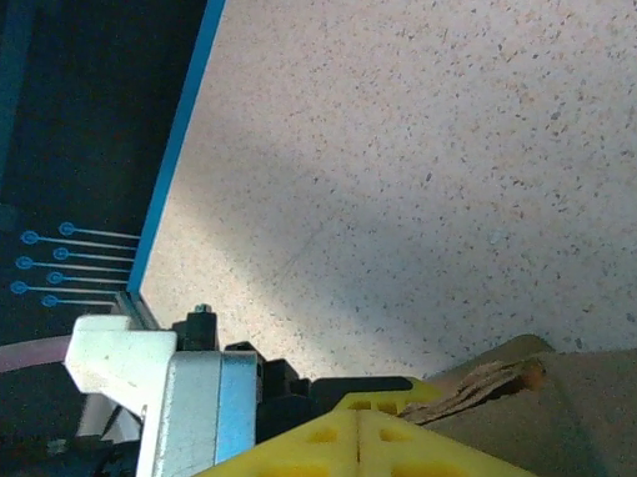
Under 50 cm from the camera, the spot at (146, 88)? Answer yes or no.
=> No
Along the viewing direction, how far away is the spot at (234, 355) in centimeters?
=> Approximately 13.1 cm
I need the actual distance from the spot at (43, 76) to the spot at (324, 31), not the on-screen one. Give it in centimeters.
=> Approximately 36.5 cm
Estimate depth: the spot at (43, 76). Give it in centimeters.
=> Approximately 59.2 cm
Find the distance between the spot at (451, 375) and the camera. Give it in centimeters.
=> Approximately 27.4 cm
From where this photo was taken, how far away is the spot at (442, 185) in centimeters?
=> Approximately 30.3 cm
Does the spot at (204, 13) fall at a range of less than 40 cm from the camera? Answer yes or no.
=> No
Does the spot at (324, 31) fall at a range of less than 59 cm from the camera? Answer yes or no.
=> Yes
